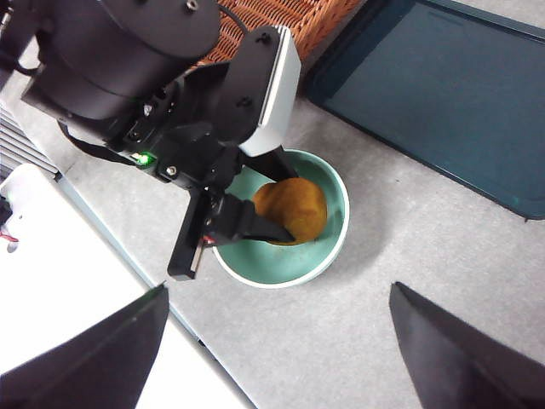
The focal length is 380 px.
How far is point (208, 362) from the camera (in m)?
0.34
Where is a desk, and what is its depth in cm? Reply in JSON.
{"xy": [408, 247], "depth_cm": 32.2}
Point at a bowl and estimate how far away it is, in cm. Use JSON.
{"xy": [334, 242], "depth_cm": 30.4}
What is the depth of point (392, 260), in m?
0.32
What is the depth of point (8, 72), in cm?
17.8
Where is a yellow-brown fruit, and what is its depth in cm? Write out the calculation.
Location: (291, 210)
Opposite edges: (283, 179), (299, 243)
Size in the image = √((299 − 283)² + (243 − 179)²) = 66 px
Physical size ≈ 5.2 cm
Depth = focal length × physical size / size in the image = 380 × 5.2 / 66 = 29.9 cm
